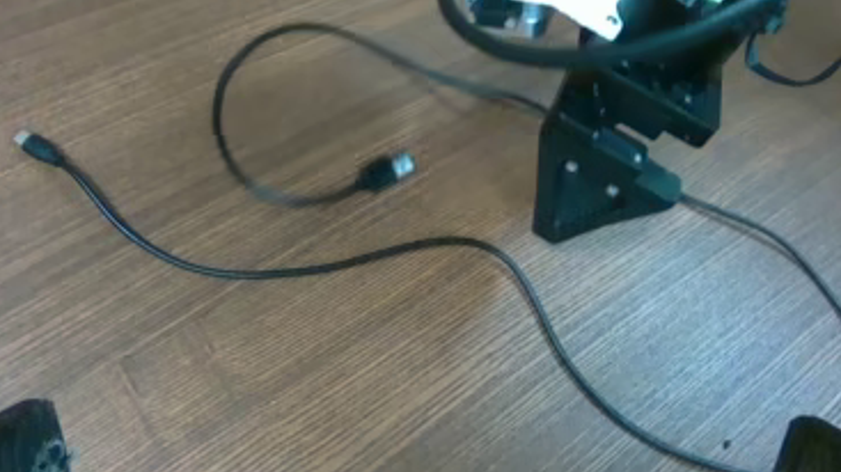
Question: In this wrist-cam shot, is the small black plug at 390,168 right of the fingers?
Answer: No

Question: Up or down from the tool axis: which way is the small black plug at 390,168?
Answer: Down

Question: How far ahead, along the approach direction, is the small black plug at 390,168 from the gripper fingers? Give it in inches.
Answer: 11.9 in

